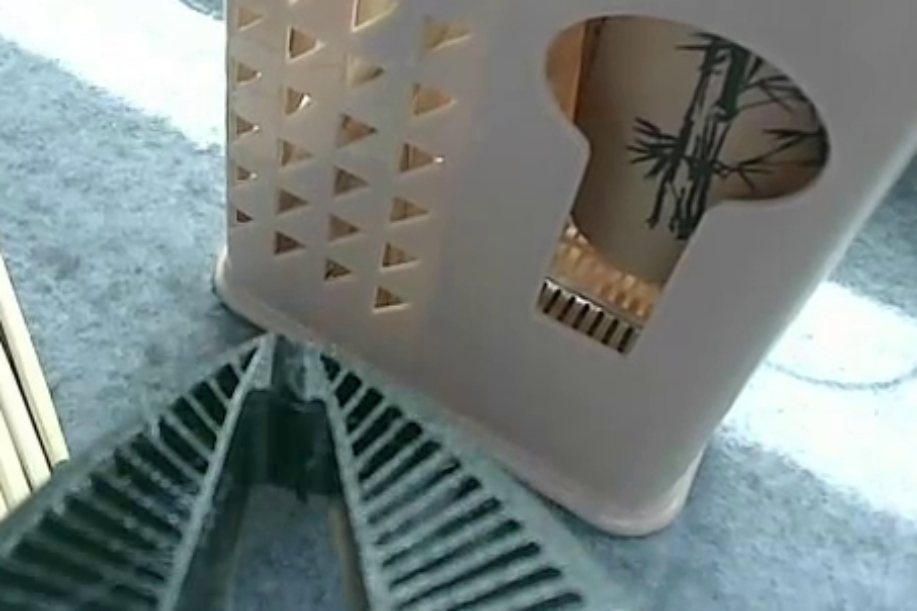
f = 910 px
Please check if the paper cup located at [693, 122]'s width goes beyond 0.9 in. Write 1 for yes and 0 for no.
1

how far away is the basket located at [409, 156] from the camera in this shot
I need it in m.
0.197 m.

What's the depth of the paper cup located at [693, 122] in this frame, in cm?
15.9 cm.

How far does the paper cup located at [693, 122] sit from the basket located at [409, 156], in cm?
6.0 cm.

